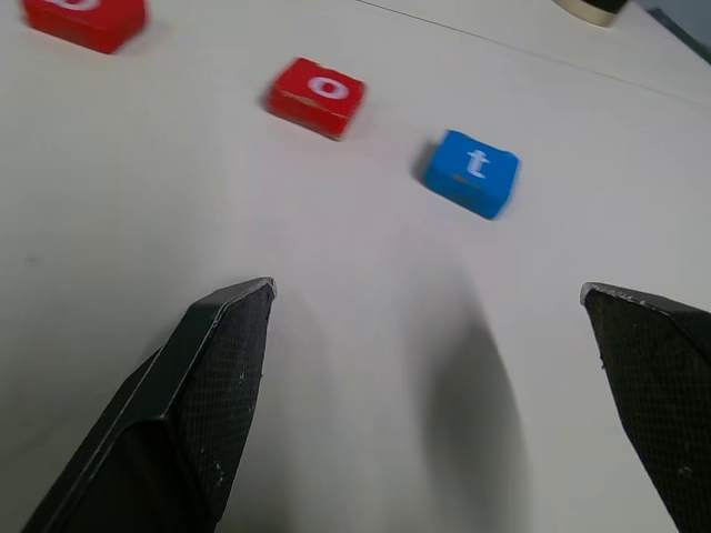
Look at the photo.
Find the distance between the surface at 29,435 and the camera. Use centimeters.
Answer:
7.9 centimeters, roughly.
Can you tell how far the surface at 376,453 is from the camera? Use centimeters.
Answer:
Roughly 9.8 centimeters.
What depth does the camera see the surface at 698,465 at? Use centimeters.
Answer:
I'd estimate 6.4 centimeters.
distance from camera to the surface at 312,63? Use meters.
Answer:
0.169 meters.
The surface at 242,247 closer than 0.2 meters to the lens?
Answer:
Yes
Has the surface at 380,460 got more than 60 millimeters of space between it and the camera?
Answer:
Yes
